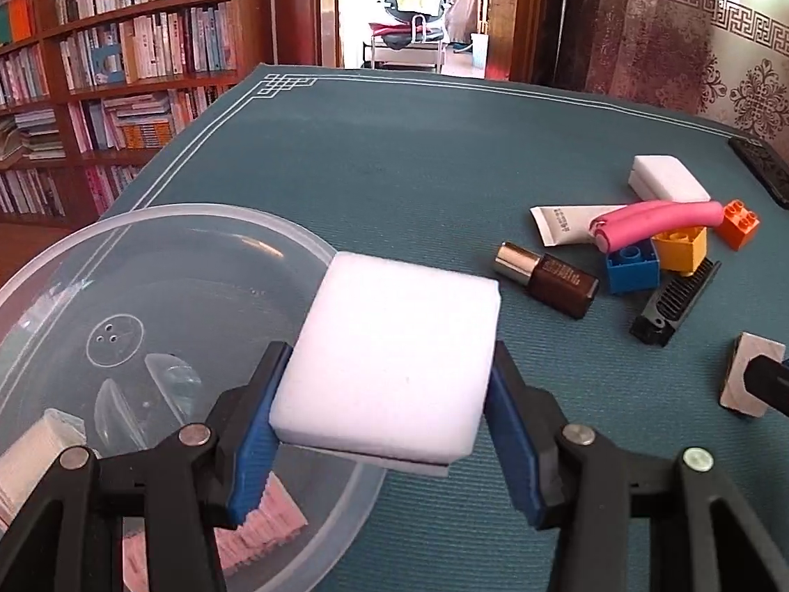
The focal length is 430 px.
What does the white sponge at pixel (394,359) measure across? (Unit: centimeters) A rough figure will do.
5 cm
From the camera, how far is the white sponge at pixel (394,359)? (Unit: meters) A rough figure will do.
0.10 m
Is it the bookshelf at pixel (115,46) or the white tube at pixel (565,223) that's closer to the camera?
the white tube
